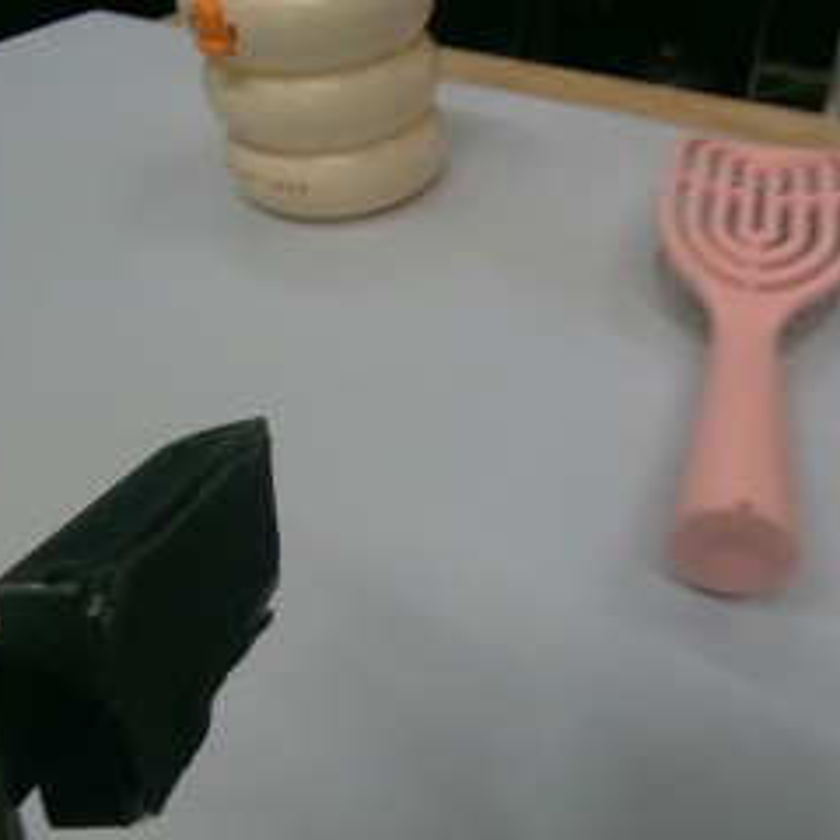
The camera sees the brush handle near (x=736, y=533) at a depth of 18 centimeters.
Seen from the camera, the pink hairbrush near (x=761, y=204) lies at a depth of 28 centimeters.
